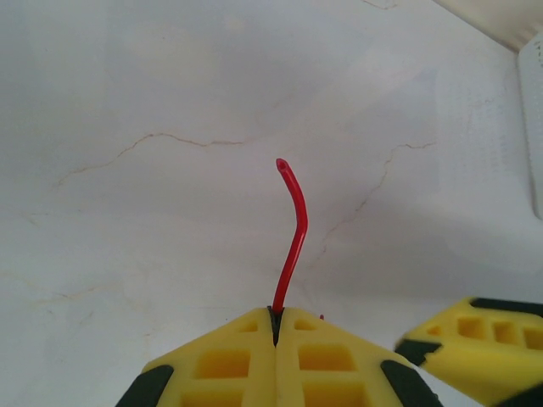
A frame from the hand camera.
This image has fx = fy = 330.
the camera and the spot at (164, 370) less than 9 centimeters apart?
yep
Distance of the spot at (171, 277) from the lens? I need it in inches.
8.4 inches
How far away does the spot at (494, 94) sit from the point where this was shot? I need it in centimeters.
45.6 centimeters
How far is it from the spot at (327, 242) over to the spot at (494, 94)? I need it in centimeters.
36.7 centimeters
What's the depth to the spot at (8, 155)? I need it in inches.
7.4 inches
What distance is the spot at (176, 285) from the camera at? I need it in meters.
0.213 meters
